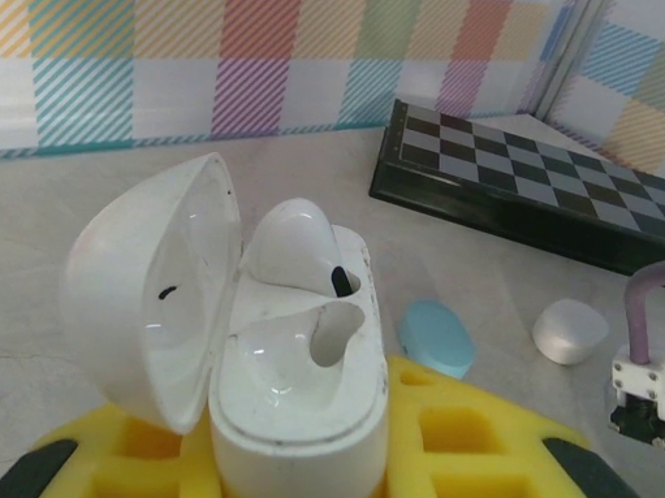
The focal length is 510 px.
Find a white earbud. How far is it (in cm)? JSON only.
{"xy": [570, 330], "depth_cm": 36.3}
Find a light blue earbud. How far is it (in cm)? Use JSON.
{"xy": [435, 337], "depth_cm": 33.3}
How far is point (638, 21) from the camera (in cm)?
75.7
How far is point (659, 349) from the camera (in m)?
0.408
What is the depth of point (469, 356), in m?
0.325
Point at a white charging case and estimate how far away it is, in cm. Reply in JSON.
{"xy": [285, 386], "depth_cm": 5.6}
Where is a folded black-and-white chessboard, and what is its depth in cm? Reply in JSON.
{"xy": [545, 190], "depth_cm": 51.4}
